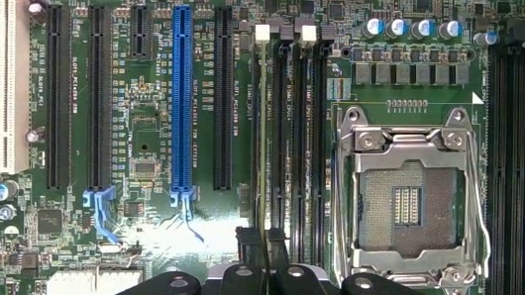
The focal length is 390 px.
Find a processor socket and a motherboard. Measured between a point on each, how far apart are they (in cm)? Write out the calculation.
Processor socket: at (407, 215), depth ≈ 20.4 cm
Motherboard: at (189, 90), depth ≈ 19.8 cm
Gap in the image plane ≈ 13.1 cm
Depth gap = 20.4 − 19.8 = 0.6 cm
Distance = √(gap in the image plane² + depth gap²) = √(13.1² + 0.6²) = 13.1 cm
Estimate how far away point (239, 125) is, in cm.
20.3
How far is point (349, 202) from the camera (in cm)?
20.3
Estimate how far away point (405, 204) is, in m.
0.20
